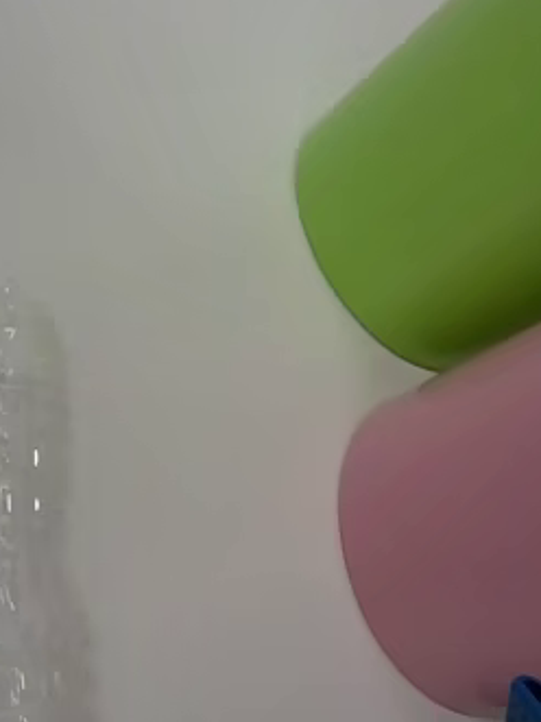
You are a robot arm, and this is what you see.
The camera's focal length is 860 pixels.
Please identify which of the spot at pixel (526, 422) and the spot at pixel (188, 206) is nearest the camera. The spot at pixel (526, 422)
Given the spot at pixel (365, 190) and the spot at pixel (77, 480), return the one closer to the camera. The spot at pixel (77, 480)
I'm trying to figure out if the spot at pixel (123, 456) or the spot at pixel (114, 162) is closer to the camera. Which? The spot at pixel (123, 456)
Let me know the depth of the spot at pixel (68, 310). 313 mm
